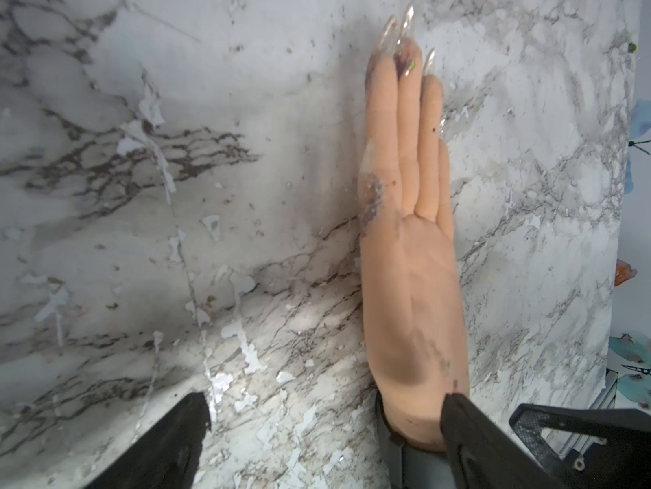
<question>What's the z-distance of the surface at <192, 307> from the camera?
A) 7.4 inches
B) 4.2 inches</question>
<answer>B) 4.2 inches</answer>
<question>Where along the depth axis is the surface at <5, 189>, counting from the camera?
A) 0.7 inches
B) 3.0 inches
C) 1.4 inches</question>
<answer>B) 3.0 inches</answer>
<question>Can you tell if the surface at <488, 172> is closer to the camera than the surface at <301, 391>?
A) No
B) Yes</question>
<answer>A) No</answer>
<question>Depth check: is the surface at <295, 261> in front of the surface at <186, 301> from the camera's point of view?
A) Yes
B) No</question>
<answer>B) No</answer>
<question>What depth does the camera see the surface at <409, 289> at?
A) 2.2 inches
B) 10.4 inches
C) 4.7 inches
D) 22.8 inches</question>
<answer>C) 4.7 inches</answer>
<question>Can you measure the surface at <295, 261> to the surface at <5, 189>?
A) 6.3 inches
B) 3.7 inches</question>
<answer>B) 3.7 inches</answer>
